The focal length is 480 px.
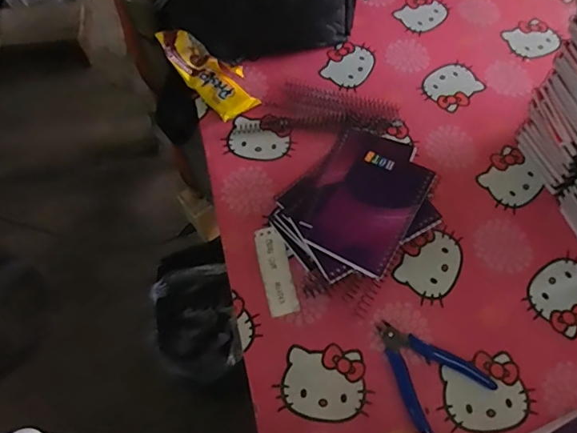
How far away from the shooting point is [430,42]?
697mm

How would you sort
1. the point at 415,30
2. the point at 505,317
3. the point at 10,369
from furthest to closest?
1. the point at 10,369
2. the point at 415,30
3. the point at 505,317

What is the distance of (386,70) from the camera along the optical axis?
0.671m

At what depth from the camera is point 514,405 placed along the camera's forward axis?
1.388ft

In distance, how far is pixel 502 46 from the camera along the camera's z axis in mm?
681

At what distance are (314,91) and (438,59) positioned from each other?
18.6 cm

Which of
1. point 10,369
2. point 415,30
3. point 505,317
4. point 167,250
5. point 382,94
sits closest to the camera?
point 505,317

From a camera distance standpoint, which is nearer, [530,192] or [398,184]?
[398,184]

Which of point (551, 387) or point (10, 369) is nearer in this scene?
point (551, 387)

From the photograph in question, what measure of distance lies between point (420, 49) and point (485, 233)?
0.310m

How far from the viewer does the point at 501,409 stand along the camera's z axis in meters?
0.423

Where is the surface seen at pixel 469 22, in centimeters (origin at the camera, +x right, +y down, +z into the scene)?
(27.4, -28.9, 71.6)

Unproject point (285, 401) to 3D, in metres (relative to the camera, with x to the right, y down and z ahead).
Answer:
(-0.002, 0.177, 0.448)

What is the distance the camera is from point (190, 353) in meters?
1.184

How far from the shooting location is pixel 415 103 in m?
0.635

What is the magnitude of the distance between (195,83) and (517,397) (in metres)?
0.537

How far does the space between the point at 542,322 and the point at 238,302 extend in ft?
1.041

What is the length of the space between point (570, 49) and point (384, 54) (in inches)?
10.50

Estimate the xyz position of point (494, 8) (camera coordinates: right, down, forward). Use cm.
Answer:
(31.9, -31.7, 72.8)

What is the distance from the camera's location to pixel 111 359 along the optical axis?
1.189 m

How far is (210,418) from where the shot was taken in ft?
3.668

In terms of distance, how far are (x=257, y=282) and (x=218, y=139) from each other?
209mm

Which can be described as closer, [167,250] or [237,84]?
[237,84]
